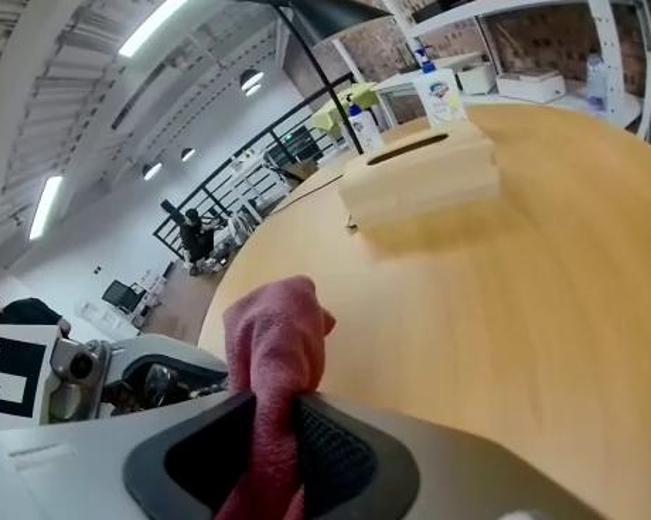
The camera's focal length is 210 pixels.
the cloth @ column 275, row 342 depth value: 0.1 meters
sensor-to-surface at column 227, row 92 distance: 3.7 meters
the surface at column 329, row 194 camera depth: 0.5 meters
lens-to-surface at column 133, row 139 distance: 3.0 meters
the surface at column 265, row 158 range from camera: 2.2 meters
